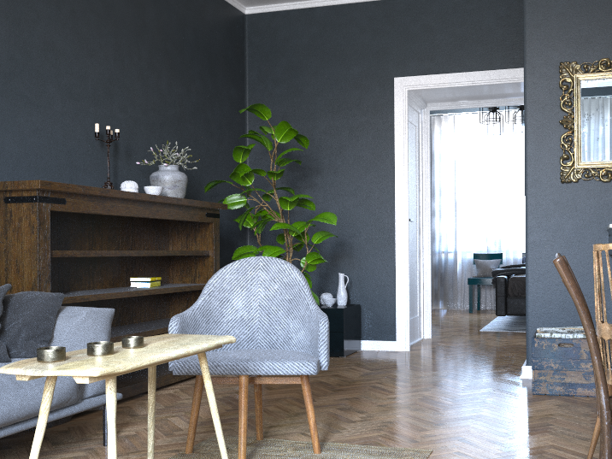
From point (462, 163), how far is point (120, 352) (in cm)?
895

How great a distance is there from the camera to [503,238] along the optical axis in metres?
10.4

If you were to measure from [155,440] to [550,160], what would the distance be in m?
2.98

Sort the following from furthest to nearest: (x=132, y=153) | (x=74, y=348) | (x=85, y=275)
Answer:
1. (x=132, y=153)
2. (x=85, y=275)
3. (x=74, y=348)

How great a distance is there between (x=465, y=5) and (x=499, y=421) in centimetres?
379

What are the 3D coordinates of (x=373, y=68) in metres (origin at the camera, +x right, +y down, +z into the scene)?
(0.58, -1.36, 6.41)

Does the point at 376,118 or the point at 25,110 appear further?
the point at 376,118

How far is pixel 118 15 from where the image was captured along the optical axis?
5.03 metres

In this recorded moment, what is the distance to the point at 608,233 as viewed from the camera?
4.66m

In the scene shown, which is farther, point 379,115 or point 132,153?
point 379,115

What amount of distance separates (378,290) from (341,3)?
2.46m

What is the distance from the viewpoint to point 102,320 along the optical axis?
10.8 feet

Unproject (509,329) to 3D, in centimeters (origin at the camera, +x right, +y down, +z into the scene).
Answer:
(213, 104, 777)

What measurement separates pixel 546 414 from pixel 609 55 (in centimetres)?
236

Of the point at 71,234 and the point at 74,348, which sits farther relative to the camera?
the point at 71,234

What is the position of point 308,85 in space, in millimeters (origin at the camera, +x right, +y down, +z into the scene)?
(22, -1250, 6617)

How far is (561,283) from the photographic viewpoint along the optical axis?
4.75 m

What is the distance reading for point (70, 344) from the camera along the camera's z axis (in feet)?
10.5

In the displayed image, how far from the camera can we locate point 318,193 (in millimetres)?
6558

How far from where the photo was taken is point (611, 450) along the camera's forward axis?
1.92 metres

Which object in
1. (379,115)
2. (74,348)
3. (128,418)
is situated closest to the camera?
(74,348)

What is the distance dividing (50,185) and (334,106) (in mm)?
3328

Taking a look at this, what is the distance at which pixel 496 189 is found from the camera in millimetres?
10465
